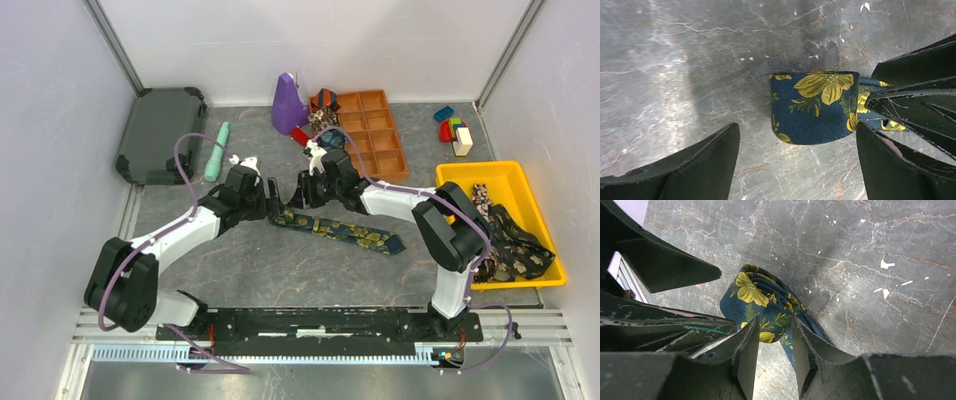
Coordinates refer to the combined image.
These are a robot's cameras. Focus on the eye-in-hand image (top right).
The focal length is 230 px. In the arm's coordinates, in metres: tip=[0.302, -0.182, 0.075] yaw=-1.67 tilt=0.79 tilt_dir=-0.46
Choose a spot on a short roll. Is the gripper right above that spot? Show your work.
Short roll: pixel (815, 108)
Going straight down, the gripper lands at: (797, 126)
Offset right in the picture ≈ 0.011 m
Offset up in the picture ≈ 0.013 m
Picture right, in the arm's axes = (cos(yaw), sin(yaw)) = (cos(-1.67), sin(-1.67)) = (-0.099, -0.995)
Picture up, in the arm's axes = (-sin(yaw), cos(yaw)) = (0.995, -0.099)
Move = offset right * picture right + offset up * picture up = 0.011 * (-0.099, -0.995) + 0.013 * (0.995, -0.099) = (0.012, -0.012) m
New position = tip + move = (0.302, -0.182) + (0.012, -0.012) = (0.314, -0.194) m
Distance to move = sqrt(0.012^2 + (-0.012)^2) = 0.017 m
Lined up (within 0.02 m)? 0.017 < 0.02, so yes
